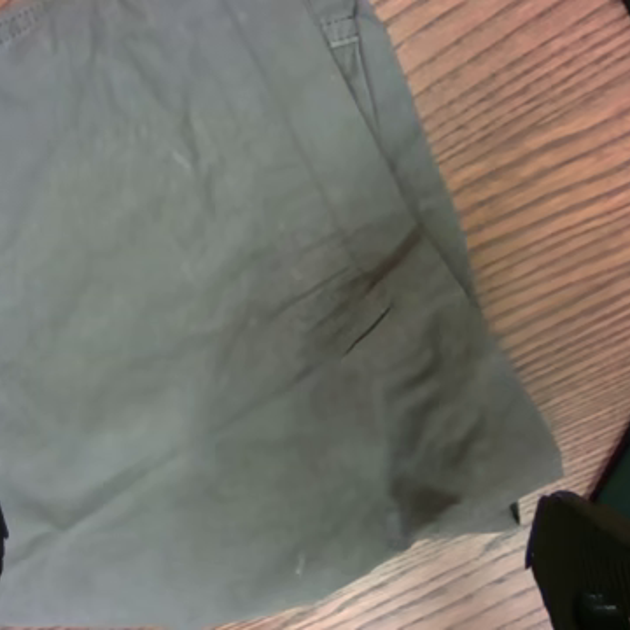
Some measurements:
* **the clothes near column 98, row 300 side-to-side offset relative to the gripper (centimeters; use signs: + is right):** -8
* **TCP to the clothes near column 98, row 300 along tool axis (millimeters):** 177
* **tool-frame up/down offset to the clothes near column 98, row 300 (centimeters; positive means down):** 4
